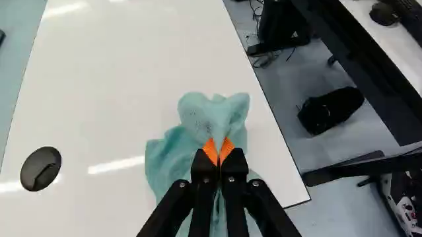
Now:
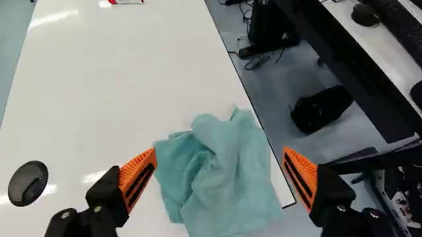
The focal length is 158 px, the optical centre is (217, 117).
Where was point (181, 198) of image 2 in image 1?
hidden
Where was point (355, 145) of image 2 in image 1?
[363, 148]
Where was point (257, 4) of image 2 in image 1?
[268, 1]
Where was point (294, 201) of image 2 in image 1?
[307, 199]
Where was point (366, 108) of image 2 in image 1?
[379, 109]
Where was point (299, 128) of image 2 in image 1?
[306, 128]
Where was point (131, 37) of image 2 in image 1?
[146, 28]
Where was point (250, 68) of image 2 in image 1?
[258, 66]
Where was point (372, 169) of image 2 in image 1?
[381, 172]
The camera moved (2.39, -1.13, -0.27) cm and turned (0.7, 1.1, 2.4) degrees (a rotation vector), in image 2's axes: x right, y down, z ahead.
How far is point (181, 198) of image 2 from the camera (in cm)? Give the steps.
Same point in image 1: hidden, so can't triangulate
Estimated depth ≈ 27.1 cm
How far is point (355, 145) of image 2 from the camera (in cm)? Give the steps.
Same point in image 1: (363, 148)
Lens distortion: small
Without the rotation = (363, 148) rotated by (-0.7, -1.1, -2.4) degrees = (359, 143)
Parallax in x = 359 - 355 = 4 px, too small to triangulate
Estimated depth ≈ 113.1 cm
